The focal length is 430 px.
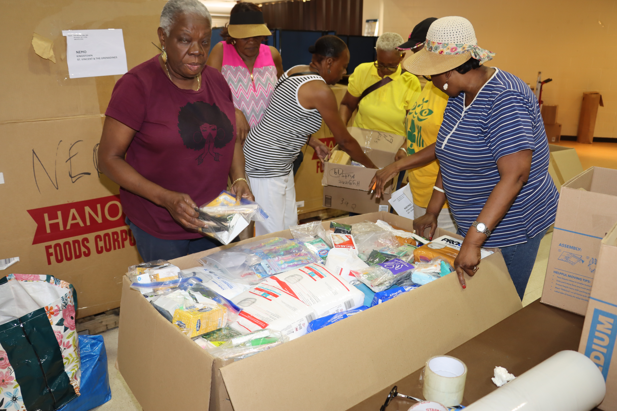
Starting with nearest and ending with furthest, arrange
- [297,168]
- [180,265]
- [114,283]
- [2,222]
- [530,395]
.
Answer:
[530,395]
[180,265]
[2,222]
[114,283]
[297,168]

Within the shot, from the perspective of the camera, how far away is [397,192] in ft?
7.32

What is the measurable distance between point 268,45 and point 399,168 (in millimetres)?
1753

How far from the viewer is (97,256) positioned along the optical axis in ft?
7.55

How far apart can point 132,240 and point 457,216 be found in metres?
1.75

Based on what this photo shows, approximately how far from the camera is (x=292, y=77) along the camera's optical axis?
2.16 metres

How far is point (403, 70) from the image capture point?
2.88 meters

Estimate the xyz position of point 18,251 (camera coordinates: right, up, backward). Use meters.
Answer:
(-1.41, -0.22, -2.07)

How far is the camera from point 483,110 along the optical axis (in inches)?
53.2

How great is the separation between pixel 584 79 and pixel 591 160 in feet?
6.05

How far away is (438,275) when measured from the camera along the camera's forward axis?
3.99ft

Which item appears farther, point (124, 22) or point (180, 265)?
point (124, 22)

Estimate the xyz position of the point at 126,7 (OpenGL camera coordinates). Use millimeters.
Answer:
(-920, 1003, -2162)

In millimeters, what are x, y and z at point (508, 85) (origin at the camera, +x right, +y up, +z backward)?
(621, 373, -1326)

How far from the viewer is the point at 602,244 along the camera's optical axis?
83 cm

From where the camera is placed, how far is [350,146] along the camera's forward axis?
7.59 ft

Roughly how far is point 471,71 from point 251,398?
1158 millimetres

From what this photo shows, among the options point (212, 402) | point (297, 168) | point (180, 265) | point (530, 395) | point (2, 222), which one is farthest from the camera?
point (297, 168)

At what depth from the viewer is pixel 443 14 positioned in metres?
7.44

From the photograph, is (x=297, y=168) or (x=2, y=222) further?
(x=297, y=168)

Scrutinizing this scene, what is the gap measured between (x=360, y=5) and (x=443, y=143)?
806cm

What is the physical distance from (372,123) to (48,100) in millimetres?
1837

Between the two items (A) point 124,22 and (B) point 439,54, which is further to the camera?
(A) point 124,22
